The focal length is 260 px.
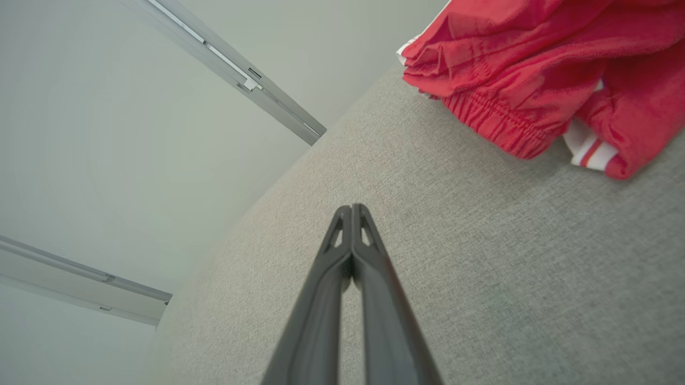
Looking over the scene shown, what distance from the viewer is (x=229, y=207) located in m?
0.907

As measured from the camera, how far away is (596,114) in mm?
126

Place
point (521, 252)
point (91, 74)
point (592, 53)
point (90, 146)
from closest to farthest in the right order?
point (592, 53), point (521, 252), point (91, 74), point (90, 146)

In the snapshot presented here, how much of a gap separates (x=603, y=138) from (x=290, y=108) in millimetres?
706

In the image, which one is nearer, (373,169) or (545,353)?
(545,353)

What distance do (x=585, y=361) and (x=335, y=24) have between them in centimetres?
71.2

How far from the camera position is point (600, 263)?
0.116 meters

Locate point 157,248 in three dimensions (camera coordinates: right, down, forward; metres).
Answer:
(-0.706, 0.218, 0.986)

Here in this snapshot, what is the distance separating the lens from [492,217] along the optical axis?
16.0 centimetres

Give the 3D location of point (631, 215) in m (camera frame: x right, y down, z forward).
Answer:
(0.131, 0.011, 0.116)

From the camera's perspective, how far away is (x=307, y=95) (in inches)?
28.63

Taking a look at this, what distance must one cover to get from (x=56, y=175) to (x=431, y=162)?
1.063m

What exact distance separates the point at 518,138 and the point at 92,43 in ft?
2.744

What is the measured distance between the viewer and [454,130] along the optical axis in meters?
0.216

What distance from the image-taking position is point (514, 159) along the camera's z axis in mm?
168

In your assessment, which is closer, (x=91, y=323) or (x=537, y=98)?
(x=537, y=98)

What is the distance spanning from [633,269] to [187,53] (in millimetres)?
790

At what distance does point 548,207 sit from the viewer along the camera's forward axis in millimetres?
142

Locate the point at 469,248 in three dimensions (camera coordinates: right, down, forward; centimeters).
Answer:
(7.6, 3.5, 16.0)

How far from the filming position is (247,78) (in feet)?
2.197

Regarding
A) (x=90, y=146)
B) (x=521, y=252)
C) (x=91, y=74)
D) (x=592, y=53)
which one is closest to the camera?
(x=592, y=53)

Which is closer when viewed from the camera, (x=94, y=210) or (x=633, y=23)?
(x=633, y=23)

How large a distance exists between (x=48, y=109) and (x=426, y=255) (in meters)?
0.955
